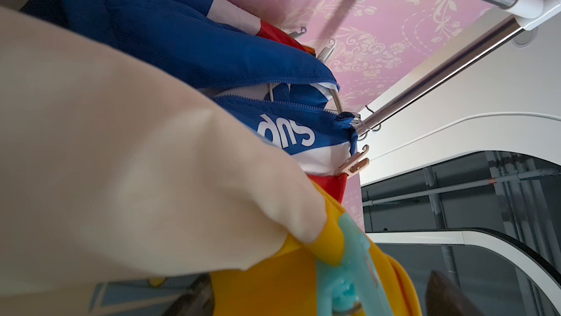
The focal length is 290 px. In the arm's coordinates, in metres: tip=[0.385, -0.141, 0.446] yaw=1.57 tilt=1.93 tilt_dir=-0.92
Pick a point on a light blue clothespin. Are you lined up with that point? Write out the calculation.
Light blue clothespin: pixel (351, 297)
Where the gripper would land if lowered vertically: (322, 285)
Offset right in the image ≈ 0.003 m
Offset up in the image ≈ 0.004 m
Image right, in the arm's axes = (cos(yaw), sin(yaw)) = (cos(1.57), sin(1.57)) = (0.001, 1.000)
Image up, in the arm's axes = (-sin(yaw), cos(yaw)) = (-1.000, 0.001)
Move = offset right · image right + offset up · image up = 0.003 · (0.001, 1.000) + 0.004 · (-1.000, 0.001) = (-0.004, 0.003) m
New position = tip + move = (0.385, -0.141) + (-0.004, 0.003) = (0.381, -0.138) m
Distance to move = √((-0.004)² + 0.003²) = 0.005 m
Lined up (within 0.02 m)? 0.005 < 0.02, so yes
